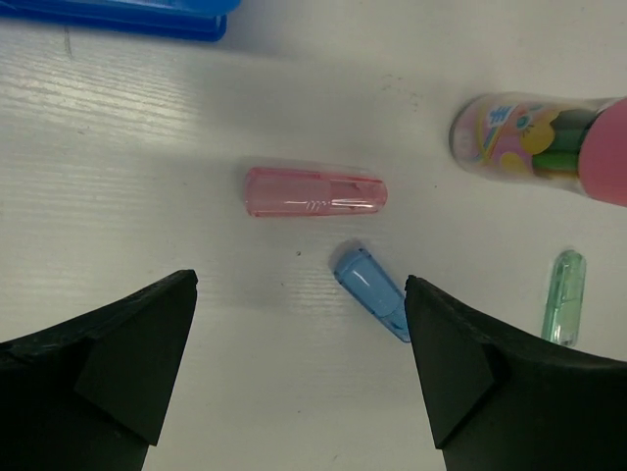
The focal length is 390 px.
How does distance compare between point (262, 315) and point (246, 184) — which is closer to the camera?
point (246, 184)

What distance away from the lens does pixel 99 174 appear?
200 mm

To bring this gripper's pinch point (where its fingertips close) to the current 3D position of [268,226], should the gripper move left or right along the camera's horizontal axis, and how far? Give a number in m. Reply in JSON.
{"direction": "left", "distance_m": 0.021}

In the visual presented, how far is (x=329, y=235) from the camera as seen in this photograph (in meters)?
0.241

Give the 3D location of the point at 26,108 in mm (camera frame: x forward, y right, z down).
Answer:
(183, -138, -63)

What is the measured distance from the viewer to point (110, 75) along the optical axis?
187 millimetres

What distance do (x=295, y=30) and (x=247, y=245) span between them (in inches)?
4.74

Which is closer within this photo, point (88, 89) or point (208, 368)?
point (88, 89)

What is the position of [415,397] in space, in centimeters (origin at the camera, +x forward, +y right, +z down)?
(30.3, 8.1, 12.5)

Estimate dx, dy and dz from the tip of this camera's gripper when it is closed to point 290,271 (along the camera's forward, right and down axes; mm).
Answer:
(93, -8, 4)

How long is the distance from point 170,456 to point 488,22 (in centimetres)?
34.7

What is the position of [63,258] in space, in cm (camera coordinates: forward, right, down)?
(20.9, -13.7, 1.1)

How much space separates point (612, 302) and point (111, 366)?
37.8 cm

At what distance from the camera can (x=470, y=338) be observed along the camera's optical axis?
8.6cm

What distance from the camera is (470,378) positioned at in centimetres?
8.6

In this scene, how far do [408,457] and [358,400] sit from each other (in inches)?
3.36

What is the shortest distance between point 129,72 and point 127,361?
0.498 feet

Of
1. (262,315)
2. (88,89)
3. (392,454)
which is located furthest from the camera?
(392,454)

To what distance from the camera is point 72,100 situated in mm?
186

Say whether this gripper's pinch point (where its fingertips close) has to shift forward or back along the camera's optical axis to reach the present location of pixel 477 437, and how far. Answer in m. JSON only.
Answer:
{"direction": "back", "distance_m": 0.067}

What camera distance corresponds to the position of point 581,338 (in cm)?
32.5

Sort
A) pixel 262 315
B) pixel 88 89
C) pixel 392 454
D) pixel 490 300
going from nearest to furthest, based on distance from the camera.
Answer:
pixel 88 89 < pixel 262 315 < pixel 490 300 < pixel 392 454

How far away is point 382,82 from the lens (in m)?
0.219

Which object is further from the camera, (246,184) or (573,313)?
(573,313)

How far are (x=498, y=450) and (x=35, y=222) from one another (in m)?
0.226

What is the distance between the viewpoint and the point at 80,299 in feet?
0.715

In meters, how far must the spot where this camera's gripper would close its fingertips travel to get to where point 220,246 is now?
0.092
